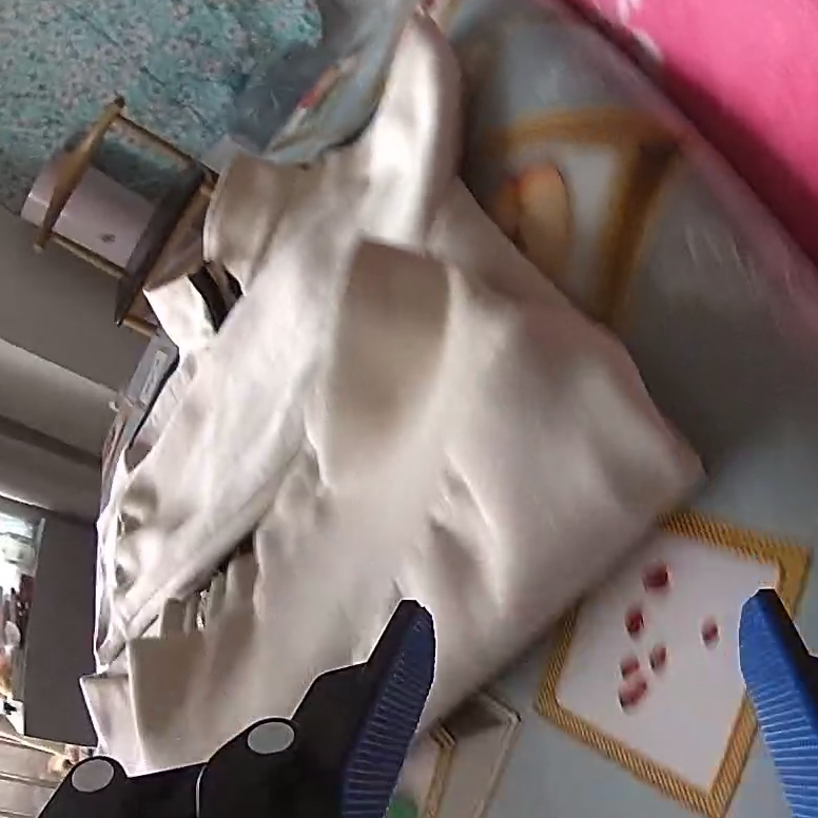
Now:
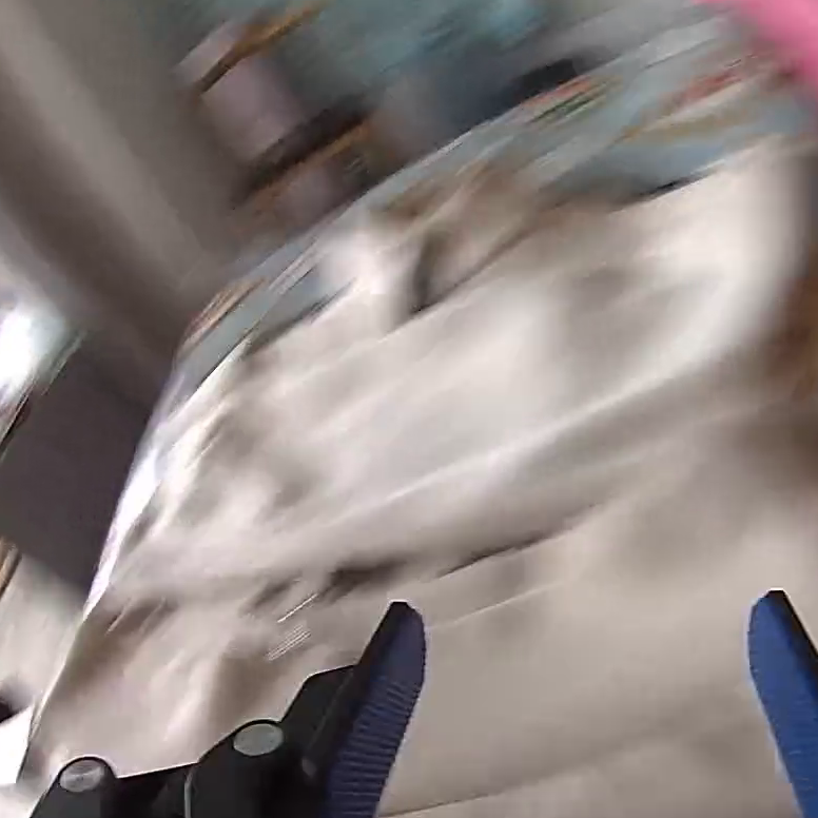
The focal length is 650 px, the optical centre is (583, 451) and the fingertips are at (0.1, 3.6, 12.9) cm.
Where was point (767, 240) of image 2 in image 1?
[419, 121]
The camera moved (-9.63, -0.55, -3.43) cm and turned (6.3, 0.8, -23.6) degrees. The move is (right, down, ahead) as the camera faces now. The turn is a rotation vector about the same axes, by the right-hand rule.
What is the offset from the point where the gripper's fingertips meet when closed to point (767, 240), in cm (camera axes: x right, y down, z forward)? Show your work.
Match in image 1: (419, 121)
Lens distortion: significant, but it mostly cancels in the depth
With the camera's turn undone = (419, 121) rotated by (-6.3, -0.8, 23.6) degrees = (543, 167)
Disparity in x = 543 - 767 = -224 px
Pixels from centre = 543 - 583 = -40 px
Depth = (focal length · move right - pixels from centre · move ahead) / disparity = (650 · (-9.63) - (-40) · (-3.43)) / (-224) = (-6259.5 - 137.2) / (-224) = -6396.7 / (-224) = 28.6 cm
Right of the camera ≈ 8.7 cm
Down from the camera ≈ -9.9 cm
Offset = (right, down, depth) - fingertips = (8.7, -9.9, 28.6) - (0.1, 3.6, 12.9) = (8.6, -13.5, 15.7) cm
Would the fingertips close on that exact spot? no
